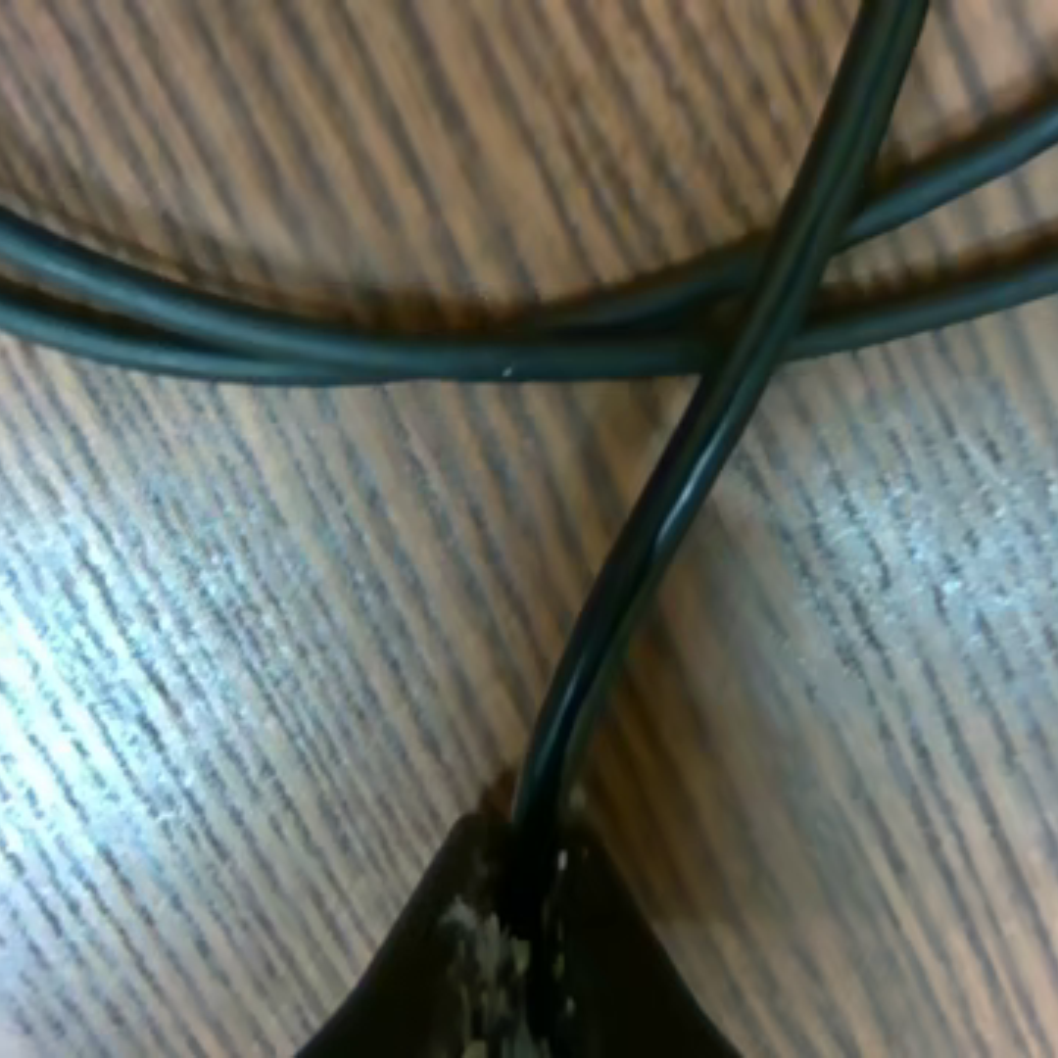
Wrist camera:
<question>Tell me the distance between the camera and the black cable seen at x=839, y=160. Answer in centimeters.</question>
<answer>7.8</answer>
